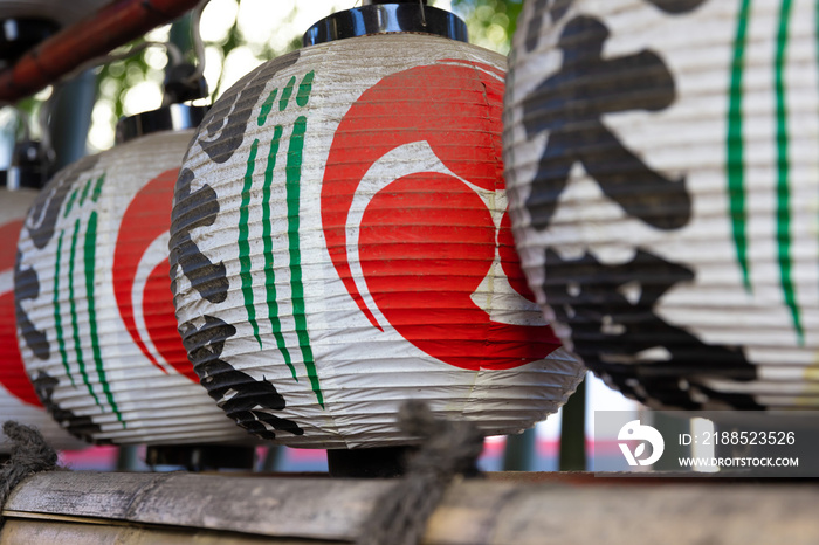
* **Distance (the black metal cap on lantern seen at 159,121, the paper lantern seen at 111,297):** 0.184 m.
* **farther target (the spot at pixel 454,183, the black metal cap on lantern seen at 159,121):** The black metal cap on lantern seen at 159,121.
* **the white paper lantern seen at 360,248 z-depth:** 0.825 m.
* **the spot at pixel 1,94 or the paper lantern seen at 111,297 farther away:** The spot at pixel 1,94.
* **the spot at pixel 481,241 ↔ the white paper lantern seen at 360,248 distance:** 0.073 m.
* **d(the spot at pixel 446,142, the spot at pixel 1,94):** 0.947 m.
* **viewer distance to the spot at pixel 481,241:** 0.833 m.
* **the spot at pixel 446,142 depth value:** 0.843 m.
